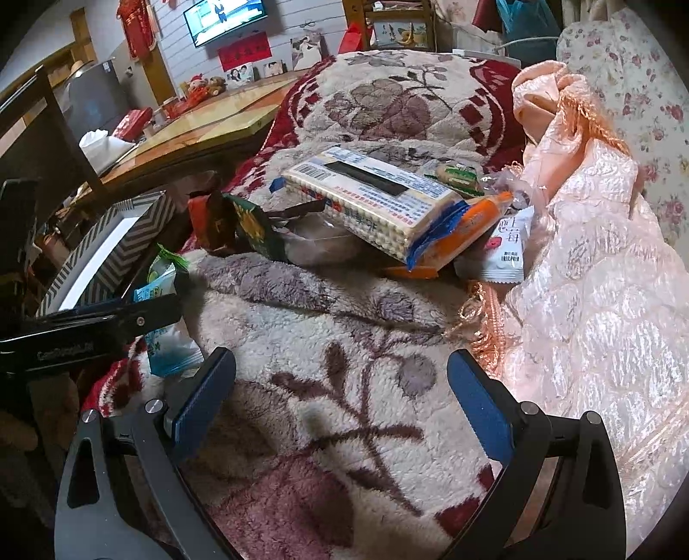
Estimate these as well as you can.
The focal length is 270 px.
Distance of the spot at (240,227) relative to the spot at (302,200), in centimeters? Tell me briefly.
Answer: Roughly 7.1 centimeters.
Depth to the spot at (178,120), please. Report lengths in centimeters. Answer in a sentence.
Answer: It's 101.3 centimeters away.
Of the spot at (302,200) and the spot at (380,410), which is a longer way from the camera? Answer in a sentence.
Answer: The spot at (302,200) is farther.
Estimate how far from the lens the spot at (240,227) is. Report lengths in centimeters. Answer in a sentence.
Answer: It's about 21.0 centimeters away.
